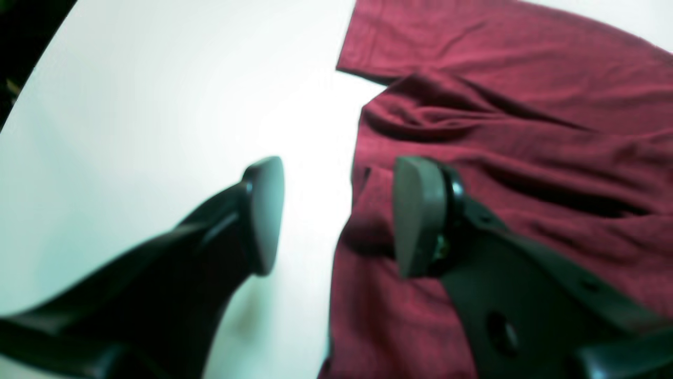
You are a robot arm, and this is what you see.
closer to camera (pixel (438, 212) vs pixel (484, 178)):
Pixel (438, 212).
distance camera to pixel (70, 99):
193 millimetres.
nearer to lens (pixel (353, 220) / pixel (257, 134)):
Pixel (353, 220).
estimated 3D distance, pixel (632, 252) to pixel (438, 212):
145 millimetres.
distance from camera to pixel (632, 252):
149 millimetres.
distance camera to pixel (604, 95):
186 millimetres.
